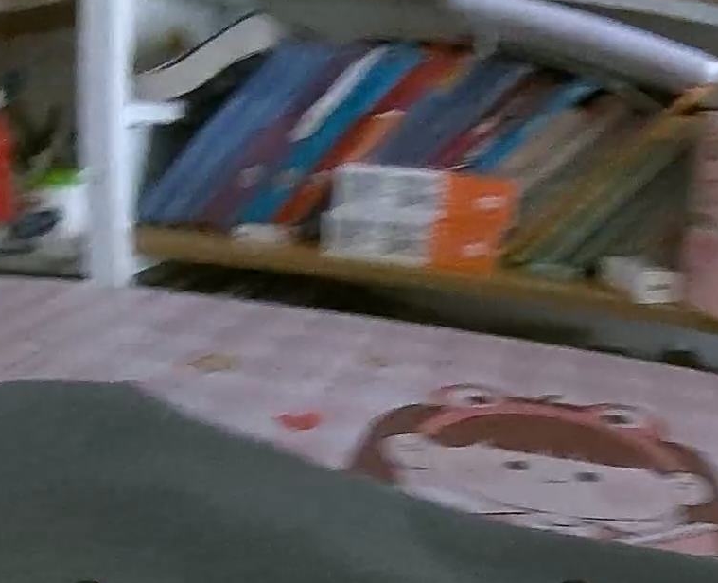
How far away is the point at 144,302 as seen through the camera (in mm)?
585

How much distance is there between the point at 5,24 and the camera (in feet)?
2.605

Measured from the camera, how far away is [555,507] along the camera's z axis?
30.1 cm

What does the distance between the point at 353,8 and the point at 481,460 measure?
0.574 m

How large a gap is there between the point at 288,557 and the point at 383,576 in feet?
0.105

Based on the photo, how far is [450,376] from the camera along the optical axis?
17.95 inches

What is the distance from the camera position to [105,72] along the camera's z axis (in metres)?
0.591

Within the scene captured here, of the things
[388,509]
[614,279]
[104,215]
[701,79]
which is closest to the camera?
[388,509]

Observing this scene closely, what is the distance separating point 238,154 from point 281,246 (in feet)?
0.364

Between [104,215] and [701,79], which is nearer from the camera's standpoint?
[701,79]

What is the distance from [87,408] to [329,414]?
13.5cm

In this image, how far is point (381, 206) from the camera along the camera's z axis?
587mm

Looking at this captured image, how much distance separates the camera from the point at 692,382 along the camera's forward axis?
48.1 cm

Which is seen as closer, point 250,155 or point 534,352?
point 534,352

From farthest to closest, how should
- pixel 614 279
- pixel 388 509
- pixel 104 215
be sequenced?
pixel 104 215
pixel 614 279
pixel 388 509

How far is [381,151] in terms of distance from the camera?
628 millimetres

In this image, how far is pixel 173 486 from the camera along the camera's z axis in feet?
0.856

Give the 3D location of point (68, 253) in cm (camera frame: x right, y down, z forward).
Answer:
(-30.8, -4.9, 71.5)

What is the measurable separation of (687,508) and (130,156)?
1.853 ft

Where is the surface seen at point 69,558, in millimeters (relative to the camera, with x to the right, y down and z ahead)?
(-105, 94, 228)

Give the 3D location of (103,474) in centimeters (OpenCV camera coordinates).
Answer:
(-10.7, 7.4, 27.6)

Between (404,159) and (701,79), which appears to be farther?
(404,159)

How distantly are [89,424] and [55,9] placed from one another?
63.0cm
